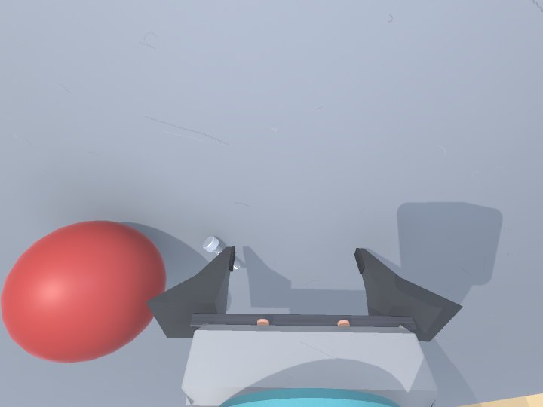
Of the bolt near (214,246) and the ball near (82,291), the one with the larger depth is the bolt.
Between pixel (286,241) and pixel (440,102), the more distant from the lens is pixel (286,241).
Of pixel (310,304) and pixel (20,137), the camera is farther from pixel (310,304).
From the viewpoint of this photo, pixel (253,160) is 12.6 cm away.
